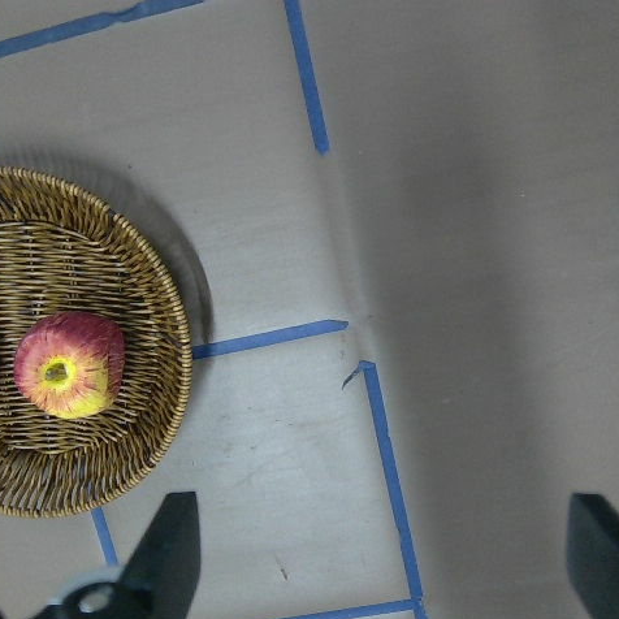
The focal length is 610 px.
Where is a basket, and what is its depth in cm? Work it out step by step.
Position in the image: (7, 246)
Edges: (46, 176), (46, 515)
Size in the image = 515 - 176 = 339 px
Real size ~ 24.7 cm
Depth = focal length * real size / size in the image = 610 * 24.7 / 339 = 44.4 cm
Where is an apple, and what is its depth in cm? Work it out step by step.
Position in the image: (70, 356)
Edges: (68, 312), (68, 418)
Size in the image = 418 - 312 = 106 px
Real size ~ 6.9 cm
Depth = focal length * real size / size in the image = 610 * 6.9 / 106 = 39.7 cm
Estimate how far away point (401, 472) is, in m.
0.471
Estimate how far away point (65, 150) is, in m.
0.428
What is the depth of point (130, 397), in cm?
46.0
